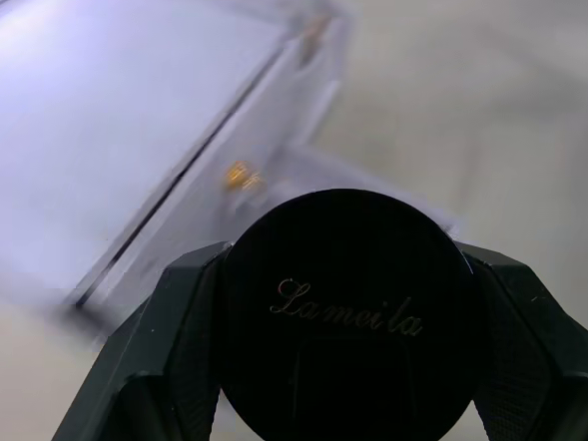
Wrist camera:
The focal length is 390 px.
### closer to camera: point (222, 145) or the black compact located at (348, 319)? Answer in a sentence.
That would be the black compact located at (348, 319).

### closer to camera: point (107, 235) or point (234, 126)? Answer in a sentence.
That would be point (107, 235).

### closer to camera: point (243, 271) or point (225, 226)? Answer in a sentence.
That would be point (243, 271).

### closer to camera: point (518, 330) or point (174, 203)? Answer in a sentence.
That would be point (518, 330).

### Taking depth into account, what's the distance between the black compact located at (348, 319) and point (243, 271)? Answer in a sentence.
The distance is about 22mm.

